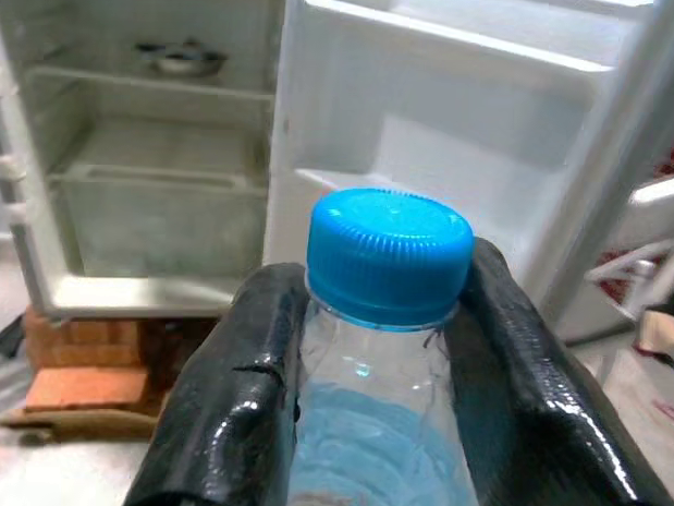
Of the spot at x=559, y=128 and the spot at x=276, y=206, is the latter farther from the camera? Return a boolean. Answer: true
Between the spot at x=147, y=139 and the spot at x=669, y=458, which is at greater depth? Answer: the spot at x=669, y=458
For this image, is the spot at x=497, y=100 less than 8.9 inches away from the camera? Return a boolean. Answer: false
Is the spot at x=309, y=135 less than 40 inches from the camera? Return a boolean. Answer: true
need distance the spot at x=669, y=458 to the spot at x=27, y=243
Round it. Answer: 56 inches
